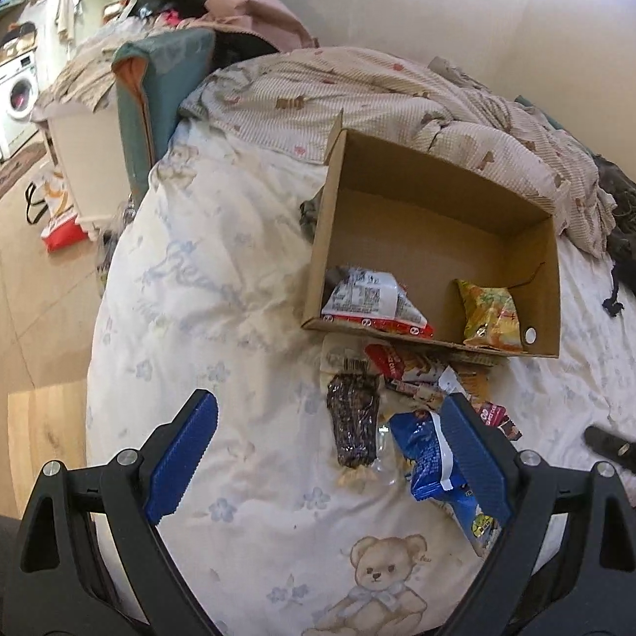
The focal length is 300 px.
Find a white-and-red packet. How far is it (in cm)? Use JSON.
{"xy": [370, 302], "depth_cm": 25.3}
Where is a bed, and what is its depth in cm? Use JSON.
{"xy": [238, 273], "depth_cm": 32.4}
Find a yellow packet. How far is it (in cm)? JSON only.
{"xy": [491, 312], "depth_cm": 30.7}
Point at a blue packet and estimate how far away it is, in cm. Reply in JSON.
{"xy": [429, 454], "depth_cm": 20.9}
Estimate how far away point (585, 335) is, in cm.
39.4
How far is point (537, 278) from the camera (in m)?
0.314
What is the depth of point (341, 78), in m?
0.537
